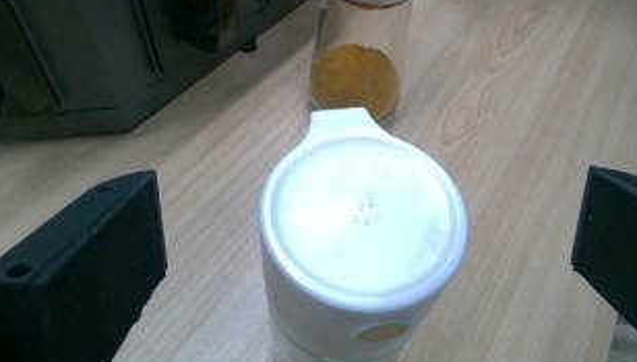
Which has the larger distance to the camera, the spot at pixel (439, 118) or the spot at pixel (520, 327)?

The spot at pixel (439, 118).

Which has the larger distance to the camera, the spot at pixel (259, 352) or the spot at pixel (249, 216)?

The spot at pixel (249, 216).

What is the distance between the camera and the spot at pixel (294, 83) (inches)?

~14.9 inches.

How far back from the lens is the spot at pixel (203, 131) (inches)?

~13.2 inches.

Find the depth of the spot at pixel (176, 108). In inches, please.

~13.7 inches.

